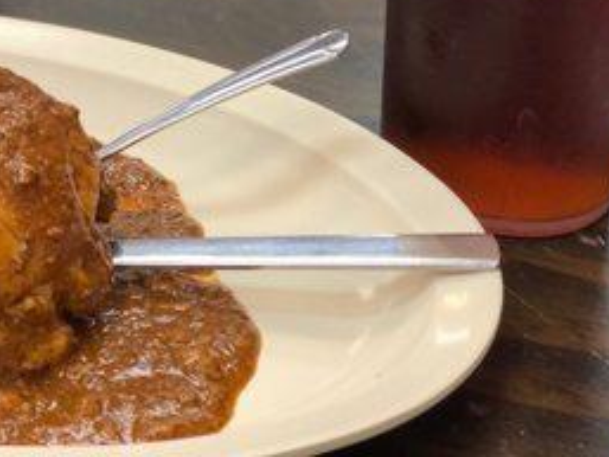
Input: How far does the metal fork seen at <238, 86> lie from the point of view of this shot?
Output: Maybe 71.1cm.
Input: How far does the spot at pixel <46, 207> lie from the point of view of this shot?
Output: Maybe 63.7cm.
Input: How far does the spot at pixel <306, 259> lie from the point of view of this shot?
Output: Maybe 65.3cm.
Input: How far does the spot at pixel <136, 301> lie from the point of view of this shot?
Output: Maybe 66.1cm.
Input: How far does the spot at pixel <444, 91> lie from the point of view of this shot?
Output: Maybe 70.7cm.
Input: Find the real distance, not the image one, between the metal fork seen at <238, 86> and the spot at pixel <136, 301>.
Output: Estimated: 7.7cm.
